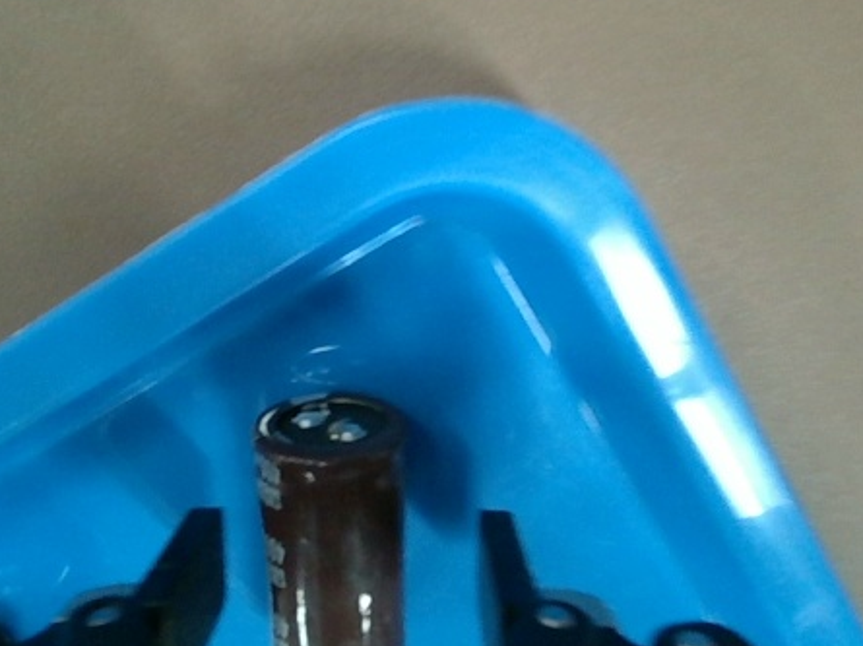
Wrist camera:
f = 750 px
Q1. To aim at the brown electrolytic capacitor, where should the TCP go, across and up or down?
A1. 0.1 inches to the left and 0.6 inches up should do it.

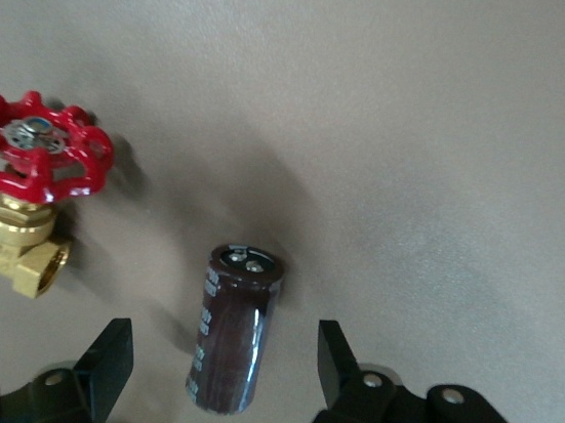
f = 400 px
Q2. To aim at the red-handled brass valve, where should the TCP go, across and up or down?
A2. 2.2 inches to the left and 2.8 inches up should do it.

